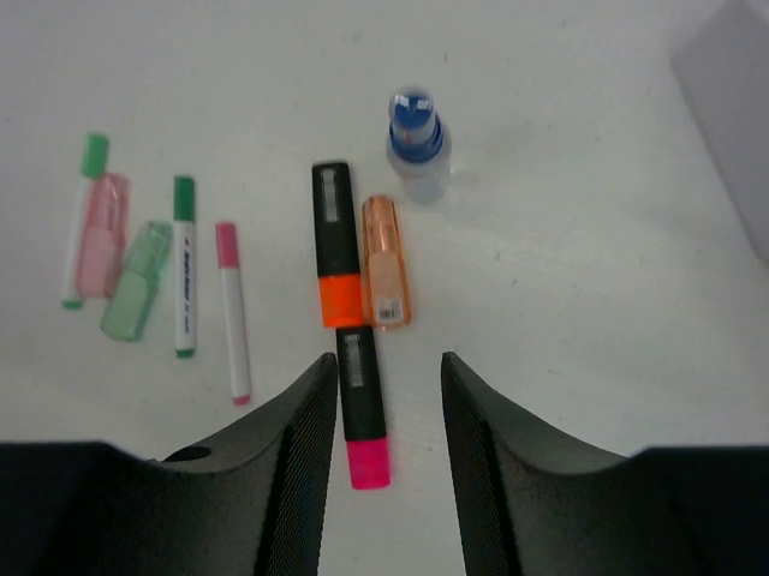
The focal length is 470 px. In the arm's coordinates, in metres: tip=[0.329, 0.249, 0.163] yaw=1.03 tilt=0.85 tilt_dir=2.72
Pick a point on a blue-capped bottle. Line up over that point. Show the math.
Blue-capped bottle: at (417, 156)
Spot straight below the gripper: (425, 314)
Offset right in the image ≈ 0.004 m
Offset up in the image ≈ 0.076 m
Image right, in the arm's axes = (cos(yaw), sin(yaw)) = (cos(1.03), sin(1.03)) = (0.515, 0.857)
Image up, in the arm's axes = (-sin(yaw), cos(yaw)) = (-0.857, 0.515)
Move = offset right × image right + offset up × image up = 0.004 × (0.515, 0.857) + 0.076 × (-0.857, 0.515) = (-0.063, 0.043) m
New position = tip + move = (0.329, 0.249) + (-0.063, 0.043) = (0.266, 0.292) m
Distance to move = √((-0.063)² + 0.043²) = 0.076 m
Lined up to begin with (within 0.02 m)? 0.076 ≥ 0.02, so no
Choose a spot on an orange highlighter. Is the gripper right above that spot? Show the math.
Orange highlighter: at (387, 261)
Spot straight below the gripper: (425, 314)
Offset right in the image ≈ -0.023 m
Offset up in the image ≈ 0.034 m
Image right, in the arm's axes = (cos(yaw), sin(yaw)) = (cos(1.03), sin(1.03)) = (0.515, 0.857)
Image up, in the arm's axes = (-sin(yaw), cos(yaw)) = (-0.857, 0.515)
Move = offset right × image right + offset up × image up = -0.023 × (0.515, 0.857) + 0.034 × (-0.857, 0.515) = (-0.041, -0.002) m
New position = tip + move = (0.329, 0.249) + (-0.041, -0.002) = (0.288, 0.247) m
Distance to move = √((-0.041)² + (-0.002)²) = 0.041 m
Lined up (within 0.02 m)? 0.041 ≥ 0.02, so no
